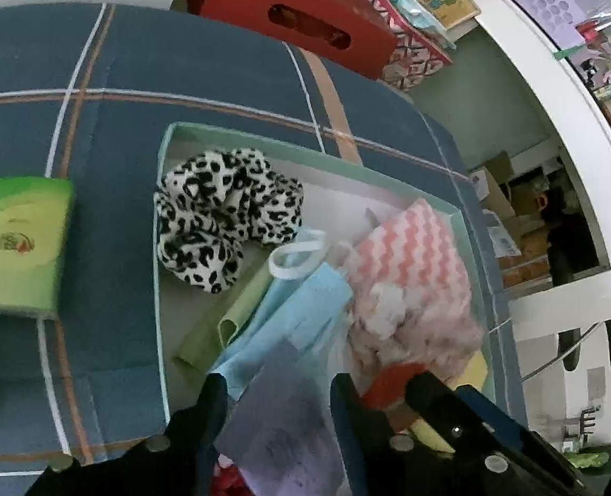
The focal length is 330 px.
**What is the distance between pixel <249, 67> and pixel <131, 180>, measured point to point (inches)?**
Around 6.7 inches.

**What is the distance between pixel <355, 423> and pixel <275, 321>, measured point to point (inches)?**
Around 2.5 inches.

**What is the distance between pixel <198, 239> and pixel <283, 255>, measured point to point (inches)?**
Around 1.7 inches.

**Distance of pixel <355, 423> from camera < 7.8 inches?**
Yes.

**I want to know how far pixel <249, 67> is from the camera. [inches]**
Around 10.3 inches.

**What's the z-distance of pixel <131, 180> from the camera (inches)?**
Around 6.4 inches.

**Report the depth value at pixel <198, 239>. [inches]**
Around 5.1 inches.

